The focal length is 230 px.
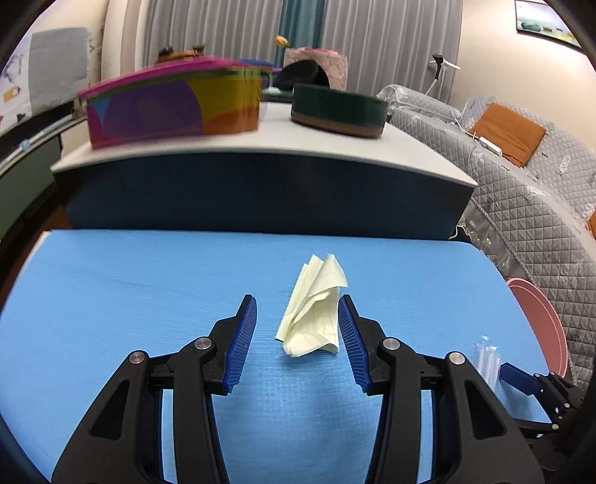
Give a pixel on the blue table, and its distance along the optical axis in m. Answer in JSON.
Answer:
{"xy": [112, 290], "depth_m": 0.165}

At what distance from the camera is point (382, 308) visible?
0.640 ft

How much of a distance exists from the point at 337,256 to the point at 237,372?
17.9 centimetres

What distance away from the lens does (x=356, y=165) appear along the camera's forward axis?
210mm

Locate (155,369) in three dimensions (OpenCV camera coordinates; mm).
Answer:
(-54, 48, 65)

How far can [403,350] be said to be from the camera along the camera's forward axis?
0.07m

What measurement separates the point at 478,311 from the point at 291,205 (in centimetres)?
24.9

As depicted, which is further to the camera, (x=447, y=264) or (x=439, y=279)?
(x=447, y=264)

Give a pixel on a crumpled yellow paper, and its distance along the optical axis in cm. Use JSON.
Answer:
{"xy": [315, 309], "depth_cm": 15.2}

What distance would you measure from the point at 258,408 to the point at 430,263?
0.24 meters

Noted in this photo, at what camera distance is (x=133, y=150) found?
0.592ft

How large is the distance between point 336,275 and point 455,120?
74.05 inches

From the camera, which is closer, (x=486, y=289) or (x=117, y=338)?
(x=117, y=338)

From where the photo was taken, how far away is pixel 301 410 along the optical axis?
12.3 cm

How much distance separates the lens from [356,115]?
9.88 inches

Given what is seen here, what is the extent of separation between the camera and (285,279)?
0.21 metres

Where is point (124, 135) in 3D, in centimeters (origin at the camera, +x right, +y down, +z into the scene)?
(-20.5, -12.6, 18.9)

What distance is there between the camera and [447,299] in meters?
0.21
